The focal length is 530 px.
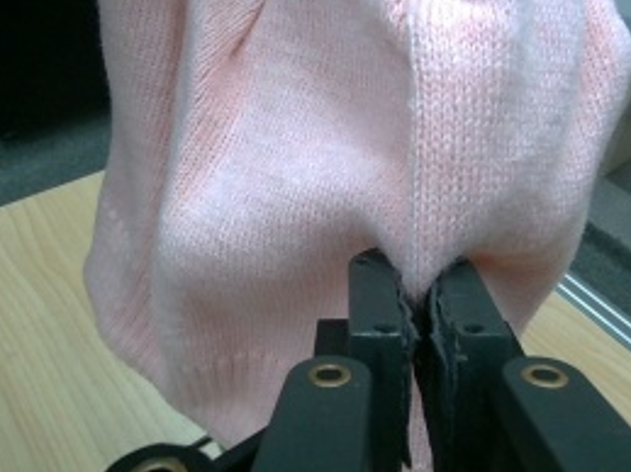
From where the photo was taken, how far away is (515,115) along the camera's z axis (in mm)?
89

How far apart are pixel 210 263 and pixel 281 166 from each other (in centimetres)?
2.9

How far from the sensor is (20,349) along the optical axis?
417 millimetres

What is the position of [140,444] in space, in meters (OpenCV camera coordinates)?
(-0.119, 0.143, 0.367)

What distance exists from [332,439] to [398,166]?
0.052 metres

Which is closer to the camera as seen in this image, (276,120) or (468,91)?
(468,91)

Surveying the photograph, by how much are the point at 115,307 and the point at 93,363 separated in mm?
234

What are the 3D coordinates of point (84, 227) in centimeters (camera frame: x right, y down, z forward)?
(-21.0, -0.7, 50.4)

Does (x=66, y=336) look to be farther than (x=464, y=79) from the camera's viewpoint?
Yes

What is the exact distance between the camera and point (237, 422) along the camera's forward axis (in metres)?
0.186

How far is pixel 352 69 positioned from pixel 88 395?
0.367 meters

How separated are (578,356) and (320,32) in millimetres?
407

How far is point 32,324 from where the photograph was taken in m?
0.431

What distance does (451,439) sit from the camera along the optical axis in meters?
0.077

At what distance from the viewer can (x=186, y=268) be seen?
0.427 feet

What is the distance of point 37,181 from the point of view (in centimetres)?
141.2

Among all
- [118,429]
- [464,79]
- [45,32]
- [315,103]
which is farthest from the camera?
[45,32]

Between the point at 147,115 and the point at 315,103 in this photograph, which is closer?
the point at 315,103

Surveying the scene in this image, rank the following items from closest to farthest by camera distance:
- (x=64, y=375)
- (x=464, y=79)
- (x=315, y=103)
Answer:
(x=464, y=79) → (x=315, y=103) → (x=64, y=375)

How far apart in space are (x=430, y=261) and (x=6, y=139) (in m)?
1.677

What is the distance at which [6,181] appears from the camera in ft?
4.614

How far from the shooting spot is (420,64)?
0.084 metres

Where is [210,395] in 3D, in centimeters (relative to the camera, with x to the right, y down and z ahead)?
(-3.5, 5.4, 18.0)
